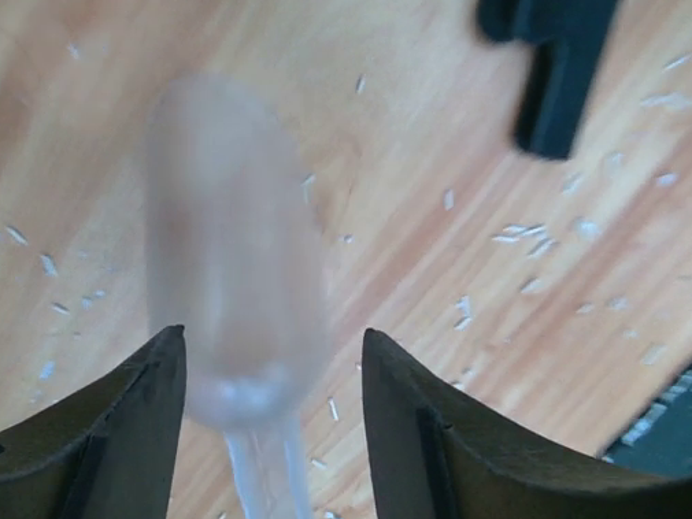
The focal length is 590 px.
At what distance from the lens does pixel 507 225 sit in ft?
0.729

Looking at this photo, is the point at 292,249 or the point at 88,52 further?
the point at 292,249

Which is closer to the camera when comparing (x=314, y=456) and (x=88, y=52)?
(x=88, y=52)

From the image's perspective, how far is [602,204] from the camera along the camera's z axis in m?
0.225

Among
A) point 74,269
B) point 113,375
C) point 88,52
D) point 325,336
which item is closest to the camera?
point 113,375

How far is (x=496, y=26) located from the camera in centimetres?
19.5

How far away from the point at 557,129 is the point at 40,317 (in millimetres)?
192

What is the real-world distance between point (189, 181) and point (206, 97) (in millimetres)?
28

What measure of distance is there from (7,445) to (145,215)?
0.138m

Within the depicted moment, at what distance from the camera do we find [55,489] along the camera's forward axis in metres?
0.057

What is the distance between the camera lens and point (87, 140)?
0.189 meters

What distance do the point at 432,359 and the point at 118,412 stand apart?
0.537ft

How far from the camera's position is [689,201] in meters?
0.231

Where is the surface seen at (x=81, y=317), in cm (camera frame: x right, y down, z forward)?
(-9.7, 2.1, 20.8)

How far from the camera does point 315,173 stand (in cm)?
20.5

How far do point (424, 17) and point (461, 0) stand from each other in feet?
0.041

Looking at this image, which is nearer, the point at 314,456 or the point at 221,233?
the point at 221,233

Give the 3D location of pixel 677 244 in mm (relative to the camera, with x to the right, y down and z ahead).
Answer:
(123, -5, 236)

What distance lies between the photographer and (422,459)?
8.6 centimetres

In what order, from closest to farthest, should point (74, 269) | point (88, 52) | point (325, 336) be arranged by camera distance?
1. point (88, 52)
2. point (74, 269)
3. point (325, 336)

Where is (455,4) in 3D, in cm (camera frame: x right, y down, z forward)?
(3.4, -8.1, 19.5)

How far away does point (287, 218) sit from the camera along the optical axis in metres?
0.208

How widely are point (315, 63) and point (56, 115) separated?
8.7 centimetres
